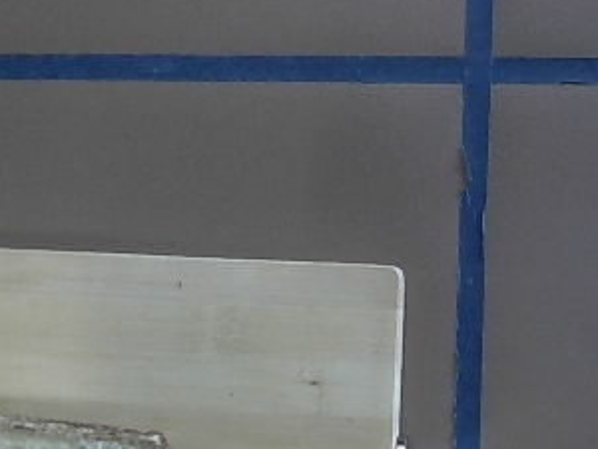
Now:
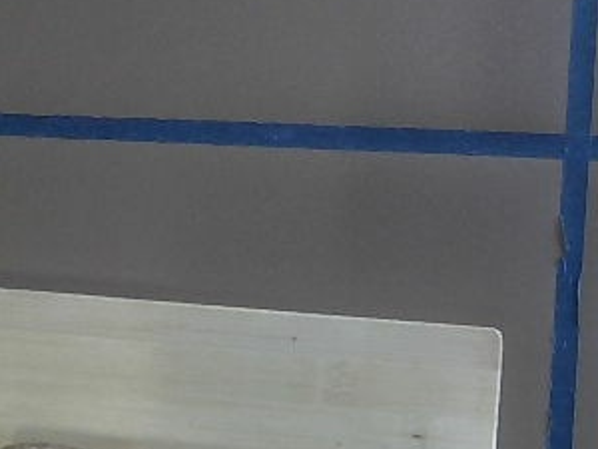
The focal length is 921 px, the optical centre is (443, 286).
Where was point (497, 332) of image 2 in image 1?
[396, 270]
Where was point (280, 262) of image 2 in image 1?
[165, 204]
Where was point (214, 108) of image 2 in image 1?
[88, 41]
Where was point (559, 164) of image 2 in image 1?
[459, 89]
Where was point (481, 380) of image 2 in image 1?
[380, 321]
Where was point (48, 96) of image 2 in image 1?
out of view
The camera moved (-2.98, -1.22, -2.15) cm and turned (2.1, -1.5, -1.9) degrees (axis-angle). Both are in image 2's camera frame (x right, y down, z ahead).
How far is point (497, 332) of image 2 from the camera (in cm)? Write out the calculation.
Match in image 1: (396, 270)
Lens distortion: small
Without the rotation = (396, 270) rotated by (-2.1, 1.5, 1.9) degrees = (420, 303)
Parallax in x = 420 - 497 = -77 px
Pixels from centre = 420 - 443 = -23 px
Depth = (focal length * move right - pixels from centre * move ahead) / parallax = (921 * (-2.98) - (-23) * (-2.15)) / (-77) = (-2744.58 - 49.45) / (-77) = -2794.03 / (-77) = 36.3 cm
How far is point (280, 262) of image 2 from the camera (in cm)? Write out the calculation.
Match in image 1: (165, 204)
Lens distortion: small
Without the rotation = (165, 204) rotated by (-2.1, 1.5, 1.9) degrees = (194, 230)
Parallax in x = 194 - 280 = -86 px
Pixels from centre = 194 - 443 = -249 px
Depth = (focal length * move right - pixels from centre * move ahead) / parallax = (921 * (-2.98) - (-249) * (-2.15)) / (-86) = (-2744.58 - 535.35) / (-86) = -3279.93 / (-86) = 38.1 cm
